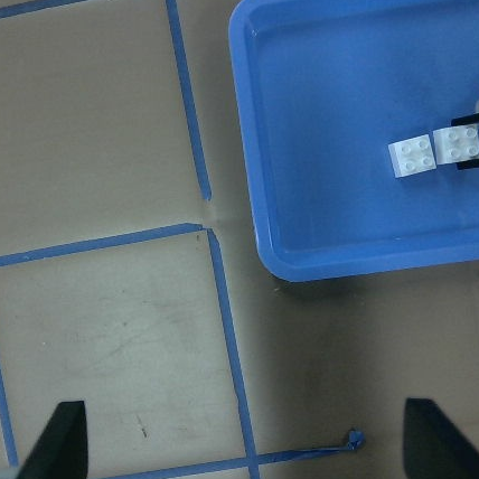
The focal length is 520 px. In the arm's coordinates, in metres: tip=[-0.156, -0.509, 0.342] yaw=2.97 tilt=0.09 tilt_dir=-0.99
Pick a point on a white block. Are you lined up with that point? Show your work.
White block: pixel (412, 155)
Going straight down, the gripper lands at: (242, 262)
Error right in the image ≈ 0.156 m
Error up in the image ≈ 0.102 m
Image right, in the arm's axes = (cos(yaw), sin(yaw)) = (cos(2.97), sin(2.97)) = (-0.985, 0.171)
Image up, in the arm's axes = (-sin(yaw), cos(yaw)) = (-0.171, -0.985)
Move = error right × image right + error up × image up = 0.156 × (-0.985, 0.171) + 0.102 × (-0.171, -0.985) = (-0.171, -0.074) m
Target = tip + move = (-0.156, -0.509) + (-0.171, -0.074) = (-0.327, -0.583) m
Distance to move = √((-0.171)² + (-0.074)²) = 0.186 m
Lined up (within 0.02 m)? 0.186 ≥ 0.02, so no
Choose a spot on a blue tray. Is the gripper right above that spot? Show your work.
Blue tray: pixel (359, 63)
Going straight down, the gripper lands at: (242, 262)
Error right in the image ≈ 0.113 m
Error up in the image ≈ 0.192 m
Image right, in the arm's axes = (cos(yaw), sin(yaw)) = (cos(2.97), sin(2.97)) = (-0.985, 0.171)
Image up, in the arm's axes = (-sin(yaw), cos(yaw)) = (-0.171, -0.985)
Move = error right × image right + error up × image up = 0.113 × (-0.985, 0.171) + 0.192 × (-0.171, -0.985) = (-0.144, -0.170) m
Target = tip + move = (-0.156, -0.509) + (-0.144, -0.170) = (-0.300, -0.679) m
Distance to move = √((-0.144)² + (-0.170)²) = 0.223 m
Lined up (within 0.02 m)? 0.223 ≥ 0.02, so no
